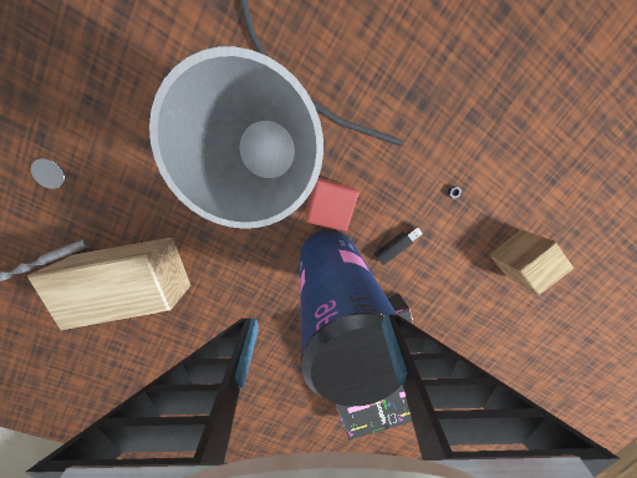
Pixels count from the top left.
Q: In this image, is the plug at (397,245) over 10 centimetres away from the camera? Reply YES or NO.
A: YES.
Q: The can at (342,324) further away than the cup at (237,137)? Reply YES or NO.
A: NO.
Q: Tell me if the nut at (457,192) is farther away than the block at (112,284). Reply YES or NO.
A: YES.
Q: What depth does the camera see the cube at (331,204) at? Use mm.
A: Roughly 189 millimetres from the viewpoint.
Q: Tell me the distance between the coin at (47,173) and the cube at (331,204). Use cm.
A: Around 22.3 centimetres, point to point.
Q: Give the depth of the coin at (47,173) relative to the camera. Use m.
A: Around 0.195 metres.
